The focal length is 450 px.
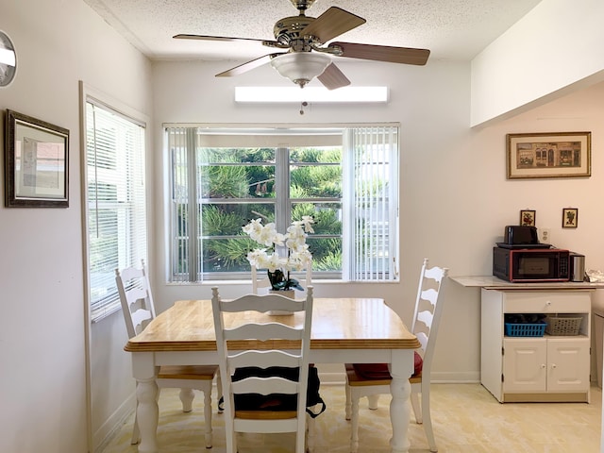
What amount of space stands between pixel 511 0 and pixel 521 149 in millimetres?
1353

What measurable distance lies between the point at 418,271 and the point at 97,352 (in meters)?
2.37

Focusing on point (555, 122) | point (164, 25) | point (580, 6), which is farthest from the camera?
point (555, 122)

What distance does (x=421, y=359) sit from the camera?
2668mm

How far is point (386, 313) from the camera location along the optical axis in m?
2.59

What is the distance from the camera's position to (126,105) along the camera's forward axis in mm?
2984

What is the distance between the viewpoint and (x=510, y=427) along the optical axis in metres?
2.83

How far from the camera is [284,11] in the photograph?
2.61 m

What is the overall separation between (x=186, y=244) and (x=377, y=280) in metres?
1.55

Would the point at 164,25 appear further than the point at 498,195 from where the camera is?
No

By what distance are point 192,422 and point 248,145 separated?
2076mm

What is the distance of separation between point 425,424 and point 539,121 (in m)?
2.45

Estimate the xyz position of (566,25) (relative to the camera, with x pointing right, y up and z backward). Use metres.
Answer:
(1.33, 1.01, -2.25)

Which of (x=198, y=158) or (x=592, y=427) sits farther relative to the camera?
(x=198, y=158)

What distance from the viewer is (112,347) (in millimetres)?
2814

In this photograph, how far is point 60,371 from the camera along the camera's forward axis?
84.9 inches

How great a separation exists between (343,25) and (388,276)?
7.48 ft

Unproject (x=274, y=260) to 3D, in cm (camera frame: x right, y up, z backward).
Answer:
(-15, -18, -243)

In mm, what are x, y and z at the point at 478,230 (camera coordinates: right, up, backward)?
(1406, -34, -3566)

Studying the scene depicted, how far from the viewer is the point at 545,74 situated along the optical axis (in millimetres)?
2459

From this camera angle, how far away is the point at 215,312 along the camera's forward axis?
1813 millimetres

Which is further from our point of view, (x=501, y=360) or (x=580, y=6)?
(x=501, y=360)

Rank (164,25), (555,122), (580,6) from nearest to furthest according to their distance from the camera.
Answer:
(580,6)
(164,25)
(555,122)
